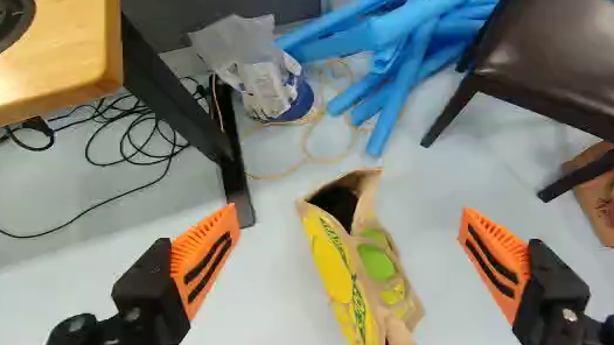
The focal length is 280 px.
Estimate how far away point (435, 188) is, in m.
0.945
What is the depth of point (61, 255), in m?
0.816
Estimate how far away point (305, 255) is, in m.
0.846
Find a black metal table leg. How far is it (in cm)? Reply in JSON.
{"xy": [154, 84], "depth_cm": 46.7}
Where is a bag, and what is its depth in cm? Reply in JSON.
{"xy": [375, 304], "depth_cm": 54.1}
